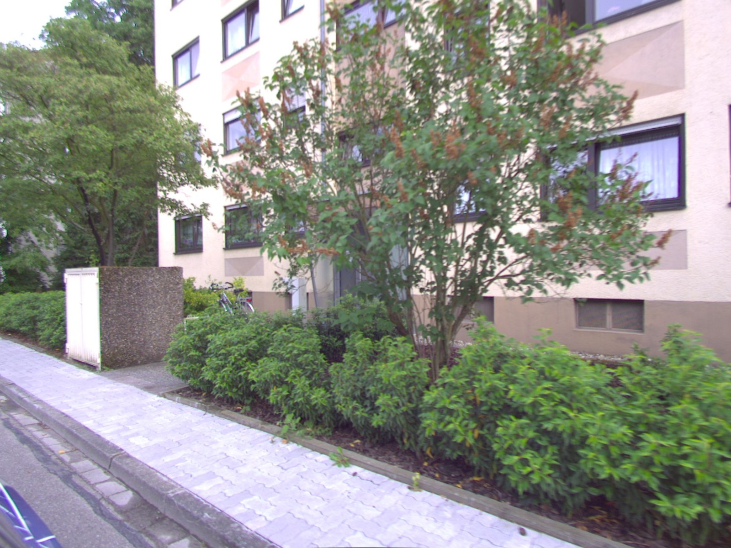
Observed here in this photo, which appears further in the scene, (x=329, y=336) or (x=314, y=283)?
(x=314, y=283)

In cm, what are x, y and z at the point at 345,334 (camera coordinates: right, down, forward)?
(-29, 88, 680)

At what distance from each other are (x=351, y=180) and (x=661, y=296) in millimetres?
4824

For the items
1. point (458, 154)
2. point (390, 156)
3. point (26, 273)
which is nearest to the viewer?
point (458, 154)

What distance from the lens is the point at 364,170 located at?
3909 millimetres

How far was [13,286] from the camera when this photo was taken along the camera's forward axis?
18011mm

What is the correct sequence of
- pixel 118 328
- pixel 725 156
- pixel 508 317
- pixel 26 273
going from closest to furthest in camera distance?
pixel 725 156, pixel 118 328, pixel 508 317, pixel 26 273

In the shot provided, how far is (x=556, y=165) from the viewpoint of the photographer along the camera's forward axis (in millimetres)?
2963

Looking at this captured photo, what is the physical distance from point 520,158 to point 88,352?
23.2 ft

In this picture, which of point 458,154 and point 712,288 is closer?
point 458,154

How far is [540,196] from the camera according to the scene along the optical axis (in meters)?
3.07

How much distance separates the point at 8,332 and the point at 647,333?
14.3 metres

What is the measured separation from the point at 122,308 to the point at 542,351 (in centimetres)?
655

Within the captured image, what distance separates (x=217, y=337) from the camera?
959cm

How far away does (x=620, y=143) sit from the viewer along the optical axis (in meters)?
3.20

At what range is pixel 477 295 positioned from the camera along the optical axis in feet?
13.1

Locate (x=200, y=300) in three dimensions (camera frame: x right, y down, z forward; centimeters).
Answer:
(-384, 60, 1066)

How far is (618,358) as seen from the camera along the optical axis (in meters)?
6.41

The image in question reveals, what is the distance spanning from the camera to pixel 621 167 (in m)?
3.14

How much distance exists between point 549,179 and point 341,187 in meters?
1.74

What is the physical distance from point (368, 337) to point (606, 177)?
4.39 m

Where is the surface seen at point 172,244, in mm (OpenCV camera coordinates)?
(-6678, -1002, 15831)

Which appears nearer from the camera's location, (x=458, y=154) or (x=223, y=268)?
(x=458, y=154)
